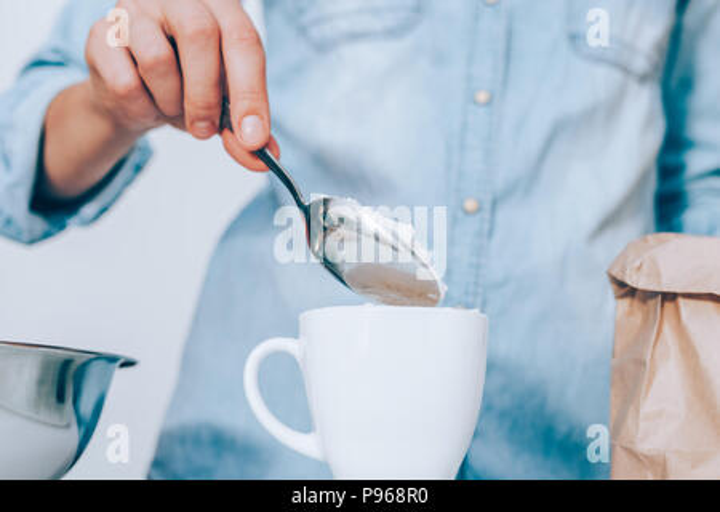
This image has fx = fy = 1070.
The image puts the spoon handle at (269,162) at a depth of 516 millimetres.
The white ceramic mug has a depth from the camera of 436 millimetres.
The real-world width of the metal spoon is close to 38 millimetres.
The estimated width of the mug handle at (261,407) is 29 millimetres.
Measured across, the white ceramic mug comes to 98 millimetres.
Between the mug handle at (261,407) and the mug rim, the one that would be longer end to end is the mug rim.
